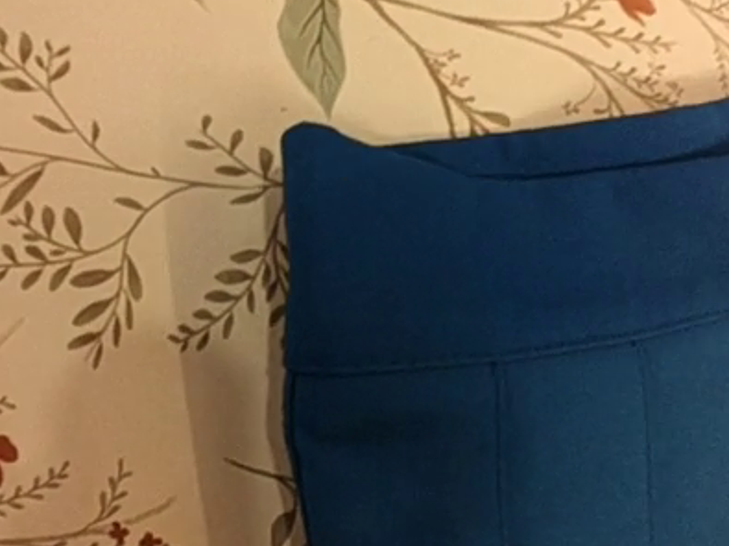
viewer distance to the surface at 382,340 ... 4.9 inches
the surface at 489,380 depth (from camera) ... 5.0 inches
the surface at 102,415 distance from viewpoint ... 4.5 inches
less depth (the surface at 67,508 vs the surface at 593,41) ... the surface at 67,508
